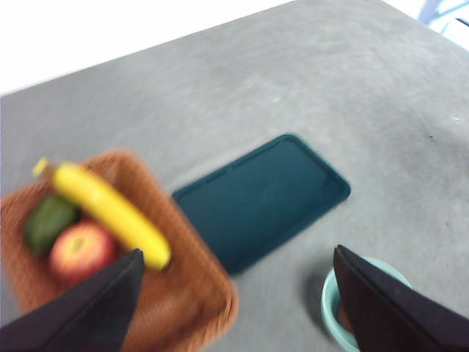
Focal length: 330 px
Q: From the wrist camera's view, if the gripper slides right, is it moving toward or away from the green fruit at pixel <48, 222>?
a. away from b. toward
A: a. away from
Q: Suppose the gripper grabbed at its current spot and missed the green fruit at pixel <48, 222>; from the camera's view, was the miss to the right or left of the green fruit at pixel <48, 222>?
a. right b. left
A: a. right
